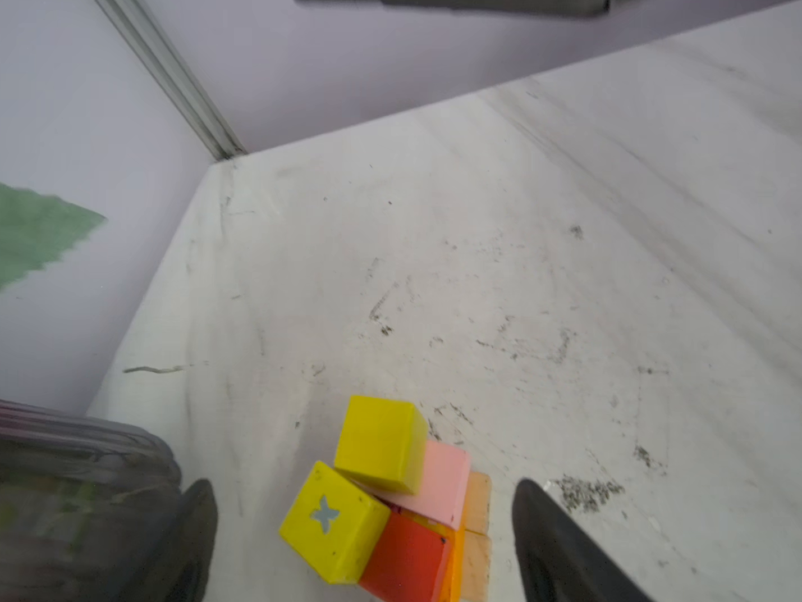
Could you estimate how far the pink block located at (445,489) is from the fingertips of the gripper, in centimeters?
Looks like 8.3 cm.

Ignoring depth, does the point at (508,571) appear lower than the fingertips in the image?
Yes.

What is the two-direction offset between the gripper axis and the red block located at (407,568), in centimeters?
To line the gripper up with the red block located at (407,568) in its own frame, it should move 1.7 cm to the right and 7.6 cm down.

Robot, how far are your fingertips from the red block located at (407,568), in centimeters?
approx 8.3 cm

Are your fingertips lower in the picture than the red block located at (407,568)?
No.

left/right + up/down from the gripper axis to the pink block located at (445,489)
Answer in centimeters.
Shift 3.5 cm to the right and 5.8 cm down.

